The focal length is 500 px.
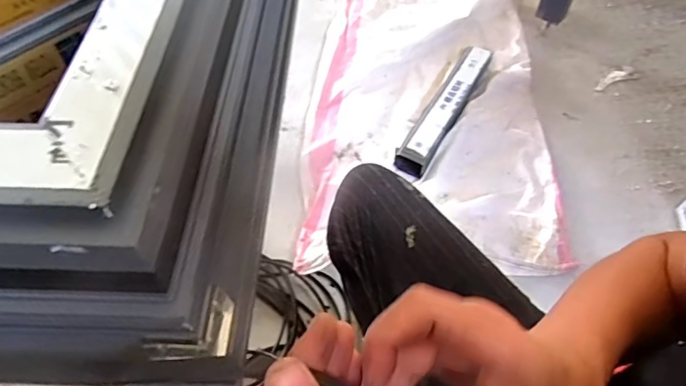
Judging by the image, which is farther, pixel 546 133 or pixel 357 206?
pixel 546 133

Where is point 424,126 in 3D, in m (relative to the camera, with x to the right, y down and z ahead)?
(0.207, -0.169, 1.272)

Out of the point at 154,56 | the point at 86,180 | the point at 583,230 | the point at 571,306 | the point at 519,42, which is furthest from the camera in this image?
the point at 519,42

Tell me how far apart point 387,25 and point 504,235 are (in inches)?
31.91

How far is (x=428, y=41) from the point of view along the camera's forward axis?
4.972ft

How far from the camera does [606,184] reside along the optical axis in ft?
4.10

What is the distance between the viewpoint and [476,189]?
4.011 feet

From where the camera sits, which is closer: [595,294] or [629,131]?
[595,294]

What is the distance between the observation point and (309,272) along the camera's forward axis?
3.527ft

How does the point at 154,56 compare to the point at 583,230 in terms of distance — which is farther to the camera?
the point at 583,230

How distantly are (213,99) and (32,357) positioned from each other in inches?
4.97

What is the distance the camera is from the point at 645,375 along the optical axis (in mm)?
282

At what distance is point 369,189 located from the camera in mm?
628

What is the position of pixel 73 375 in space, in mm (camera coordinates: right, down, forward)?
(-102, 69, 189)

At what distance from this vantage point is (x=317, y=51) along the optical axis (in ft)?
5.01

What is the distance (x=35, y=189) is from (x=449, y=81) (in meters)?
1.31

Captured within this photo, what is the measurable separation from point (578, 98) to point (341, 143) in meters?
0.70

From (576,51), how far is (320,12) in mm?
823

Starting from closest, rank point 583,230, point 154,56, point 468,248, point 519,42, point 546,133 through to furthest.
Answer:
point 154,56
point 468,248
point 583,230
point 546,133
point 519,42

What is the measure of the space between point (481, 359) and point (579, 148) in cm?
125.7

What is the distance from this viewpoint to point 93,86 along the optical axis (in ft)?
0.58

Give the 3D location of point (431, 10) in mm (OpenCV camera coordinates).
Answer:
(294, -607, 1664)

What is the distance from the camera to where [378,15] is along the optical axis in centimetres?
165.0
